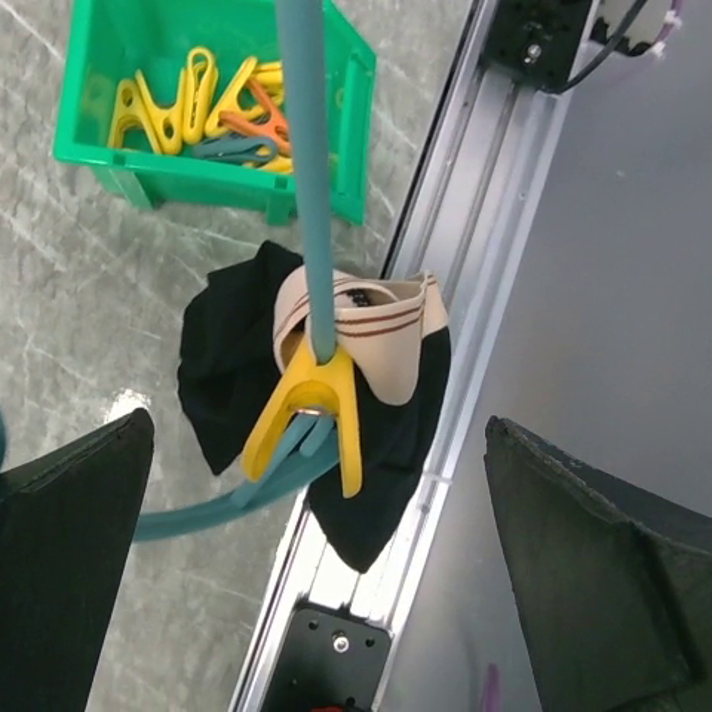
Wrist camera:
<question>Does the green bin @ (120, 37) appear on the left or right relative to the tool tip?</question>
<answer>Easy: left.</answer>
<question>Project the fingertip-to-green bin vector onto the approach axis: how long is it, in meters?</question>
<answer>Approximately 0.298 meters.</answer>
